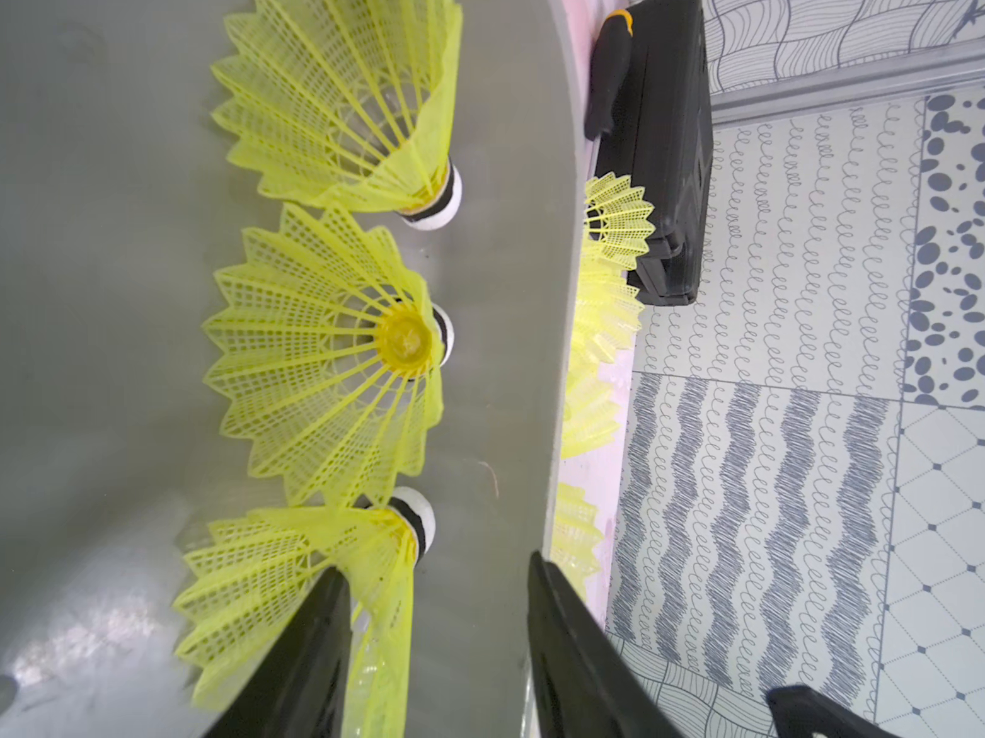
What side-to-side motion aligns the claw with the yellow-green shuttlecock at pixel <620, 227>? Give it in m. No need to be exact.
Right by 0.11 m
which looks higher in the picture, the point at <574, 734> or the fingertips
The fingertips
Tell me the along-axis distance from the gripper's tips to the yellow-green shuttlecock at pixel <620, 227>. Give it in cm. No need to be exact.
20 cm
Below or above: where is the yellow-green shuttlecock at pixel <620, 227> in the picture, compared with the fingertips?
Above
